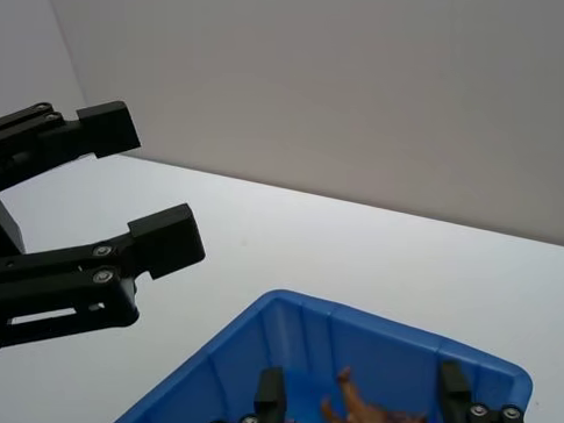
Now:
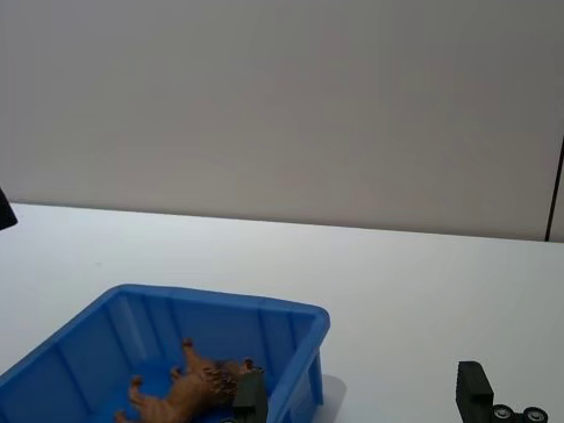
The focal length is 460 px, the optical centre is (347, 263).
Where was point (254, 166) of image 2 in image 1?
[417, 155]
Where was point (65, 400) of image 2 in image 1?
[211, 414]
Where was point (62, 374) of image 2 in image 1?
[211, 387]
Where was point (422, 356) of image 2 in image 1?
out of view
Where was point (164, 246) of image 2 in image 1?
[311, 233]
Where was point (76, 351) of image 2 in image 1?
[227, 362]
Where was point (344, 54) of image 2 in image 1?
[558, 29]
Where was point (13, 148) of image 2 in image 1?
[176, 112]
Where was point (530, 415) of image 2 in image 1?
on the gripper
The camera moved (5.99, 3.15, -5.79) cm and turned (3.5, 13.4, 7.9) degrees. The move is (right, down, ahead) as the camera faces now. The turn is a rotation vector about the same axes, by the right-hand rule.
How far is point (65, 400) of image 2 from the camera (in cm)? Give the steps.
In image 1: (211, 414)
Lens distortion: small
Corrected for the turn = (211, 414) rotated by (-3.5, -13.4, -7.9) degrees = (106, 491)
Shift in y = 491 - 400 = 91 px
Pixels from centre = 491 - 263 = 228 px
Depth = (focal length * move down - pixels from centre * move ahead) / shift = (460 * 3.15 - 228 * (-5.79)) / 91 = (1449 - (-1320.12)) / 91 = 2769.12 / 91 = 30.4 cm
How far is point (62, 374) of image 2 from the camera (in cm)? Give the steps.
In image 1: (211, 387)
Lens distortion: small
Corrected for the turn = (211, 387) rotated by (-3.5, -13.4, -7.9) degrees = (102, 460)
Shift in y = 460 - 374 = 86 px
Pixels from centre = 460 - 263 = 197 px
Depth = (focal length * move down - pixels from centre * move ahead) / shift = (460 * 3.15 - 197 * (-5.79)) / 86 = (1449 - (-1140.63)) / 86 = 2589.63 / 86 = 30.1 cm
